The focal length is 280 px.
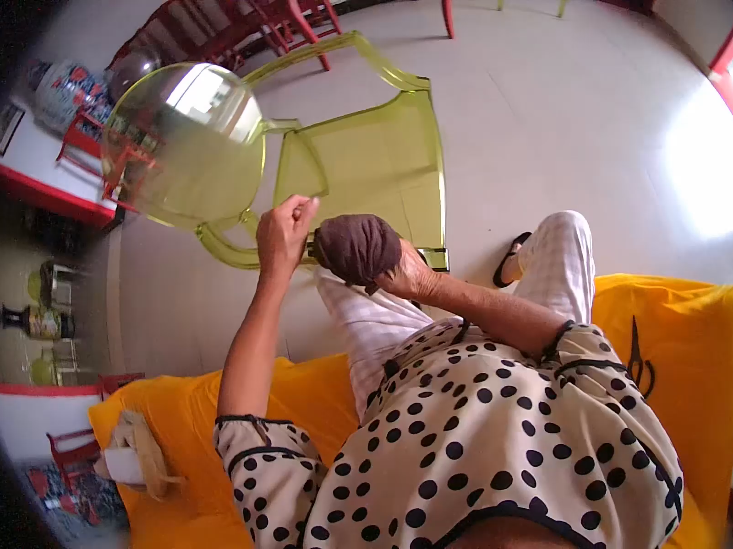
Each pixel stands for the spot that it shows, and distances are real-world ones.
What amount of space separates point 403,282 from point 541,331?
190 mm

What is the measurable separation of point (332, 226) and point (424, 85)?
0.53 metres

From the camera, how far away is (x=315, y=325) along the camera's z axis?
1.23m

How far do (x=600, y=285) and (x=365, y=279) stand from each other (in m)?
0.48

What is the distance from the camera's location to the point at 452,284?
1.219 ft

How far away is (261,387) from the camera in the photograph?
12.88 inches

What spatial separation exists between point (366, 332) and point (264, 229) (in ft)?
0.91

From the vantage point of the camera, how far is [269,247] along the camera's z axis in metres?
0.36

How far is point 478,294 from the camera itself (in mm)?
351

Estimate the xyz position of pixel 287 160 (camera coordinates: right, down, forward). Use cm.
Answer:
(-23.3, -32.2, 73.2)

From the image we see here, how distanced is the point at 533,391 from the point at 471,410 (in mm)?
63

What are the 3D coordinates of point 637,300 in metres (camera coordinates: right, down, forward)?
(0.527, 0.050, 0.357)

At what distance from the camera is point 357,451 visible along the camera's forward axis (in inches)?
9.51

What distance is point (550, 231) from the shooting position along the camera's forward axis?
47.1cm

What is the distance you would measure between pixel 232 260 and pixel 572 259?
0.62 metres

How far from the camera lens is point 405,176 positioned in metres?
1.12

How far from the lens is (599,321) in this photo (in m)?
0.39

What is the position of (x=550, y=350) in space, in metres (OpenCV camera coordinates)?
(0.219, 0.093, 0.276)
